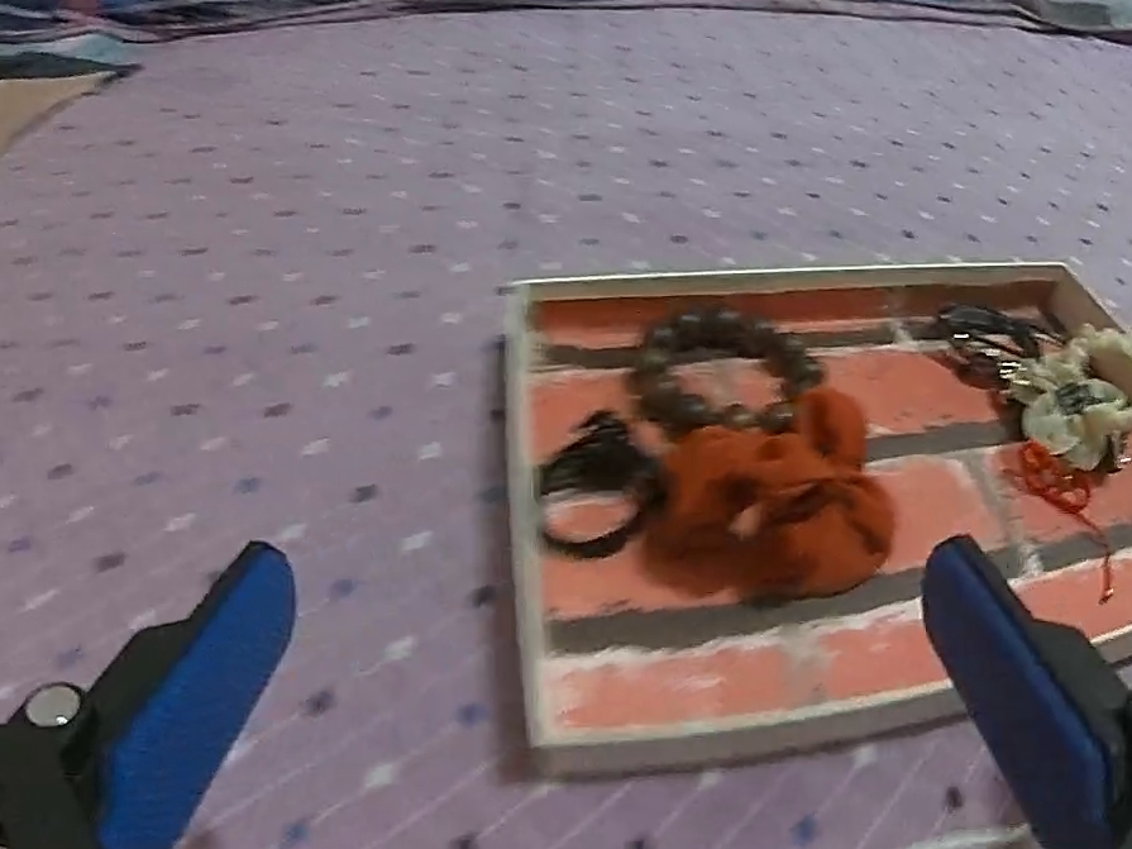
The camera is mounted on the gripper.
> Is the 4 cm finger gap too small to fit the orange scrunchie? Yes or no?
yes
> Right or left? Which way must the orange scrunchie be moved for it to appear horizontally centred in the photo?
left
